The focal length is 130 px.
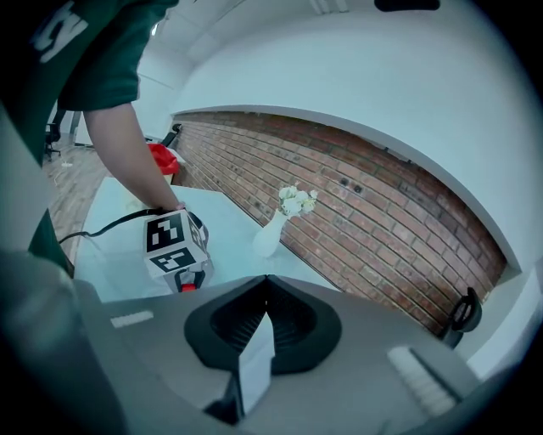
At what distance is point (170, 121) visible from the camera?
8.134 ft

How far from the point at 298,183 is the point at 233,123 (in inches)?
34.97

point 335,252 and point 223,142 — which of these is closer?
point 335,252

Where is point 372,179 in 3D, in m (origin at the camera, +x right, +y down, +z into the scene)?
(0.468, -0.153, 0.487)

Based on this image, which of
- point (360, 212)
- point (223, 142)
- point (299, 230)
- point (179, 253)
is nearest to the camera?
point (179, 253)

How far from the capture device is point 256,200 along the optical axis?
84.6cm

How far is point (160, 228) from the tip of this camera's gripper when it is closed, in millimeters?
141

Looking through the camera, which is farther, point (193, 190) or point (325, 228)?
point (193, 190)

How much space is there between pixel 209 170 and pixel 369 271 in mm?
1456

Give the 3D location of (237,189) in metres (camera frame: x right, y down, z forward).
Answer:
(-0.239, -0.183, 0.952)

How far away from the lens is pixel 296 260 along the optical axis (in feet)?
2.032

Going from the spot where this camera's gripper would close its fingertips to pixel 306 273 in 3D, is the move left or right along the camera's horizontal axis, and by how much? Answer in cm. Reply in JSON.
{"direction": "right", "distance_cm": 17.9}

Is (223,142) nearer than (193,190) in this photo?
No

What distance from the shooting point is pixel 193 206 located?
60.7cm

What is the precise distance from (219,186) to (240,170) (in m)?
0.280

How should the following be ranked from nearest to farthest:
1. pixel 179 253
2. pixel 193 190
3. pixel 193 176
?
1. pixel 179 253
2. pixel 193 190
3. pixel 193 176

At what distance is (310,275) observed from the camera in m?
0.553

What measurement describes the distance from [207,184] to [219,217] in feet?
2.431

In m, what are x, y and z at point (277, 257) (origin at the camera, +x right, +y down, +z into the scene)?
(0.034, 0.202, 0.574)

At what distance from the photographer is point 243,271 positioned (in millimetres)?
402

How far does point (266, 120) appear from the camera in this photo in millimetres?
819

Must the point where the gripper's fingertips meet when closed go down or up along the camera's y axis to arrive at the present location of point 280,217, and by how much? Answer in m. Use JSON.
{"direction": "up", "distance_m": 0.038}

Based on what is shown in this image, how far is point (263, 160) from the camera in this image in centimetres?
82.7

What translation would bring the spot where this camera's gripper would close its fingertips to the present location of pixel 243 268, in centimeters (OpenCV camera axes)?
(-8.3, 13.7, 30.7)

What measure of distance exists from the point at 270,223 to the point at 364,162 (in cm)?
52.5

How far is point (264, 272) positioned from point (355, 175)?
22.99 inches

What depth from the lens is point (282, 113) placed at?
676mm
